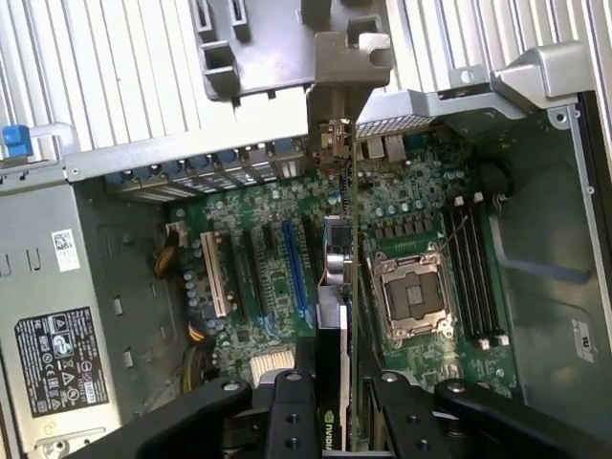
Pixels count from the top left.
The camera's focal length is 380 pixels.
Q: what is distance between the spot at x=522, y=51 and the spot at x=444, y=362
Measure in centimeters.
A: 34.5 cm.
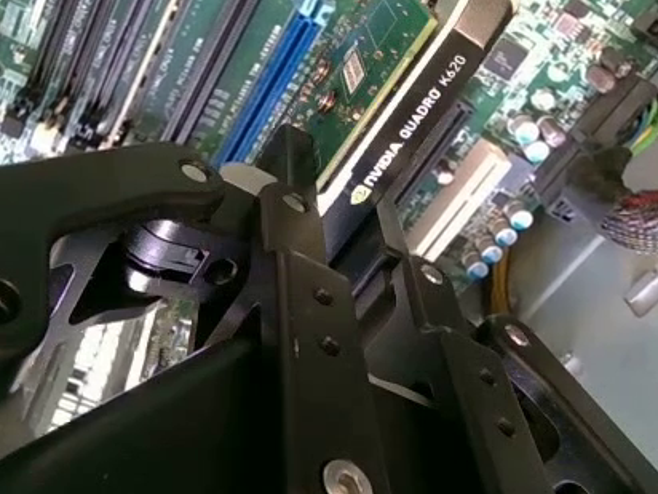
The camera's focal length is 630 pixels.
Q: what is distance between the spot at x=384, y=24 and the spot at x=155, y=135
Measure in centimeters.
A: 11.3 cm.
